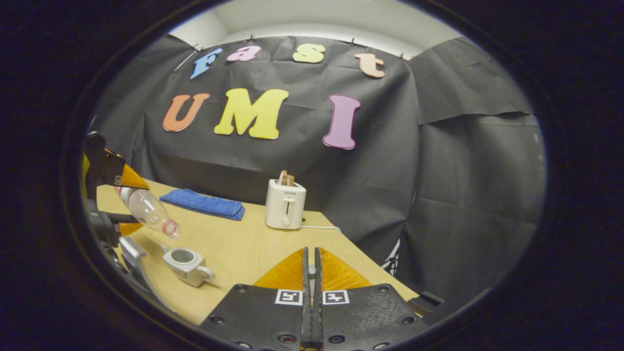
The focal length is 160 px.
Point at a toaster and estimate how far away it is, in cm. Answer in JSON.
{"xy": [285, 204], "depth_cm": 53.2}
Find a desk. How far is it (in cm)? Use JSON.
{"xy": [253, 243], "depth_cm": 39.9}
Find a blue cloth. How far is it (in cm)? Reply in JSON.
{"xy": [204, 204], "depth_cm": 53.8}
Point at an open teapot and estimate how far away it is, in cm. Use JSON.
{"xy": [187, 263], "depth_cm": 15.9}
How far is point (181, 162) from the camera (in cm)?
65.1
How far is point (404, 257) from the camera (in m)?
0.65
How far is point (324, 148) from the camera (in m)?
0.71
